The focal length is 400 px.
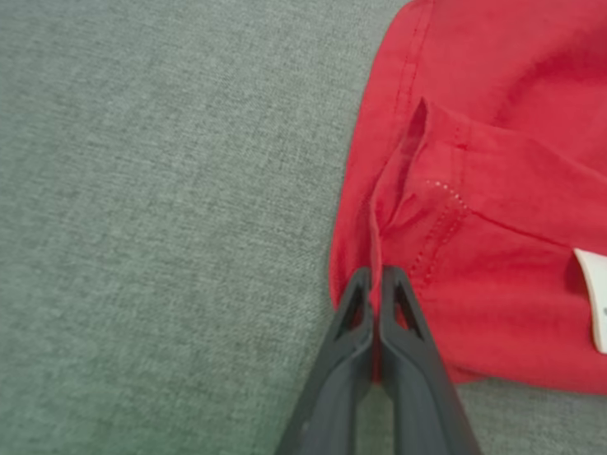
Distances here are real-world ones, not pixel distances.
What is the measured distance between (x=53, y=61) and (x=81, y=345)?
9.6 cm

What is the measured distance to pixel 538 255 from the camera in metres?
0.117

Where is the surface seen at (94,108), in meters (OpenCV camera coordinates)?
(-0.061, -0.034, 0.130)

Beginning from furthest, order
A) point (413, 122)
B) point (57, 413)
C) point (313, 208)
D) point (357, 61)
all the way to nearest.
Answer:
point (357, 61) → point (413, 122) → point (313, 208) → point (57, 413)

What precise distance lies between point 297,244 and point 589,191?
106 mm

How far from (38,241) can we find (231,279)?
4.6 cm

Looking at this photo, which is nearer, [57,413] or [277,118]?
[57,413]

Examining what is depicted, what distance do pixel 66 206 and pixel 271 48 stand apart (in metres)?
0.092

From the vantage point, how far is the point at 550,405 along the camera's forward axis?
9.2 centimetres

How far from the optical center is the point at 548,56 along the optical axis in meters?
0.166

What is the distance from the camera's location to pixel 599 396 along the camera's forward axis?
0.093 m

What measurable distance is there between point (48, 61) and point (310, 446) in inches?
5.60

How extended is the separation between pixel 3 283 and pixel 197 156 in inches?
2.21

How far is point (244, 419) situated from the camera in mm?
87

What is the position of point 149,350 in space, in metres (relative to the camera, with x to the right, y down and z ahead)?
(-0.035, 0.028, 0.094)

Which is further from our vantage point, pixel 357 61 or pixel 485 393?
pixel 357 61

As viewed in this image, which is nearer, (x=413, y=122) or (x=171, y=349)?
(x=171, y=349)

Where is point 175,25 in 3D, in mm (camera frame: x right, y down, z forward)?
(-46, -73, 160)

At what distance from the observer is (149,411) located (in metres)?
0.087

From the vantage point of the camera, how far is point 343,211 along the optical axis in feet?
0.386

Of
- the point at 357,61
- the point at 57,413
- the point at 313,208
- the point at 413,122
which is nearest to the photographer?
the point at 57,413

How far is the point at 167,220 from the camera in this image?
0.111 meters

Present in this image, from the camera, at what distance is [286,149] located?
130 mm
